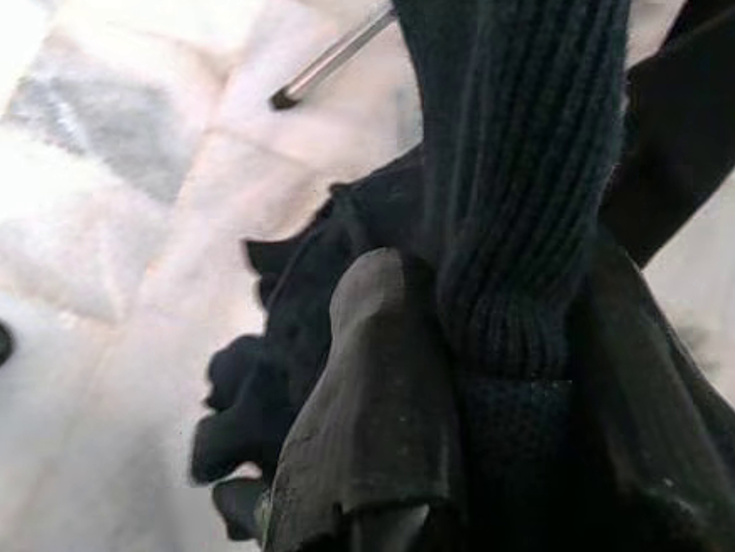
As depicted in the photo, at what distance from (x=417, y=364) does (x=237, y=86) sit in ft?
3.228

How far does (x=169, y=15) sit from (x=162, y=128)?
0.612 ft

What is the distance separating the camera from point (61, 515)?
74.1 centimetres

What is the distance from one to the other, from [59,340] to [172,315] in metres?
0.132

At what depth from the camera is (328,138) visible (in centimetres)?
99.3

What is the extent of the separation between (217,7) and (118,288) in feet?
1.502

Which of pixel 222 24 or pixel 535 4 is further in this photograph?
pixel 222 24

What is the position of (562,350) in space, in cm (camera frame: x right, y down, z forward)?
(1.8, 0.7, 6.3)

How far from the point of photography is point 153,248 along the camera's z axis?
874 mm

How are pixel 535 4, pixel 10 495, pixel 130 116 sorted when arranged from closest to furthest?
1. pixel 535 4
2. pixel 10 495
3. pixel 130 116

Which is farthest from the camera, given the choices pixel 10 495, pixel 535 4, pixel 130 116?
pixel 130 116

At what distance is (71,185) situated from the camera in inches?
34.52

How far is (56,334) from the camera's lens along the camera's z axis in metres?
0.807

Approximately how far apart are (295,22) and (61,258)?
494mm

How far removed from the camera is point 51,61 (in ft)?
3.056

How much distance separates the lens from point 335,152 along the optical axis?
98.7cm

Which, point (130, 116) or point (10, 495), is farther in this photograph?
point (130, 116)

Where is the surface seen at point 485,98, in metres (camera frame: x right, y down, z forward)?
(0.010, -0.016, 0.061)

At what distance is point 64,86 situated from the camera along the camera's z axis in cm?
92.4

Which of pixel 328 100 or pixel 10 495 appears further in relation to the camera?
pixel 328 100

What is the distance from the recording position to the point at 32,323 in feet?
2.643

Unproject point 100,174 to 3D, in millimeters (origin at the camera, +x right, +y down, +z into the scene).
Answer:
(-347, -132, 892)

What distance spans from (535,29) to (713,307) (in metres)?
1.126
